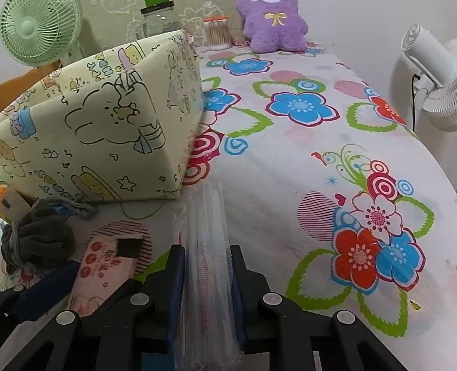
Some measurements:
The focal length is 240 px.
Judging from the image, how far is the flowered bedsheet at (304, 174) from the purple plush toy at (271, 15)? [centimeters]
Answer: about 39.5 cm
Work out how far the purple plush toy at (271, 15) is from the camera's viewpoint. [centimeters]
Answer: about 39.2 cm
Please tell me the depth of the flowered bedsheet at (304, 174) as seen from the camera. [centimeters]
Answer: about 17.7 cm
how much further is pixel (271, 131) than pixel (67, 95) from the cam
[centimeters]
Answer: about 11.3 cm
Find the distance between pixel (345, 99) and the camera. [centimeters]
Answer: about 25.8 cm
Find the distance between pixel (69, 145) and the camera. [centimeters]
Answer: about 13.4 cm
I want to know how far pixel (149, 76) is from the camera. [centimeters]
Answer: about 12.1 cm
